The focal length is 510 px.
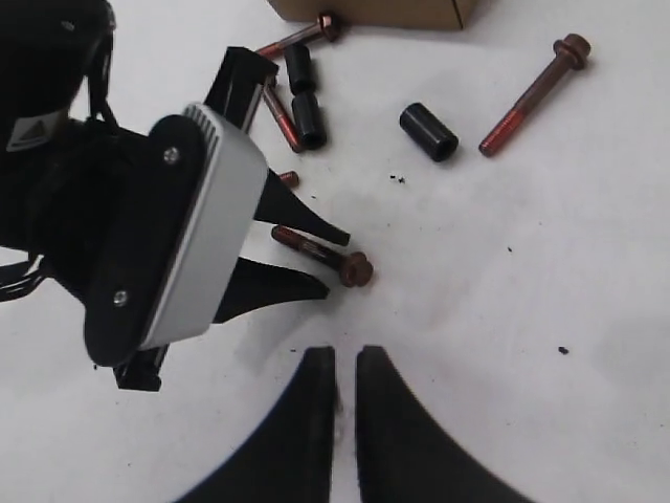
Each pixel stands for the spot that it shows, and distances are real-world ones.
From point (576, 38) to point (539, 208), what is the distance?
85 millimetres

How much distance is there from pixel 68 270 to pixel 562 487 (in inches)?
8.28

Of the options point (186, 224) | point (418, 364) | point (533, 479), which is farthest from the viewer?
point (418, 364)

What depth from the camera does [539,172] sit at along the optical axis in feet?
0.85

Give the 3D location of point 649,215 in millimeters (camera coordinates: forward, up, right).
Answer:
(231, 6, 137)

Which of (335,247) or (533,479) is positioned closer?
(533,479)

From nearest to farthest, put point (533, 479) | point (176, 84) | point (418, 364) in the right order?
point (533, 479)
point (418, 364)
point (176, 84)

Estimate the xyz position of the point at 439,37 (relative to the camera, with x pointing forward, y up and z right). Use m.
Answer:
(0.313, 0.116, 0.060)

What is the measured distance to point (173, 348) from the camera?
0.31 meters

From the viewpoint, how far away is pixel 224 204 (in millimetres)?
157

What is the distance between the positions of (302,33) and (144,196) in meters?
0.22

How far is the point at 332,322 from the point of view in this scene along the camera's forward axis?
0.28m

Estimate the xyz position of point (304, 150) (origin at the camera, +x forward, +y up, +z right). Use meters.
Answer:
(0.324, 0.050, -0.023)

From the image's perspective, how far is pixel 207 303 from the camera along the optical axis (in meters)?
0.17

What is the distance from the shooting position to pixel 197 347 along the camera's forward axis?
11.95 inches

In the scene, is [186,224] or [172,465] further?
[172,465]

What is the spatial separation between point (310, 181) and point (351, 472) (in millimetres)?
160

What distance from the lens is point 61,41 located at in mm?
156

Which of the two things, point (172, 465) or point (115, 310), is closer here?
point (115, 310)

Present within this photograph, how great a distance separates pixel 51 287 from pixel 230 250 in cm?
27.4

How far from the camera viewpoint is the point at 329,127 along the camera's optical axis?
32.3 cm

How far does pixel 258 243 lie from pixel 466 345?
137mm

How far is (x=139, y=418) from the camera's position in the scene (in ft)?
0.99
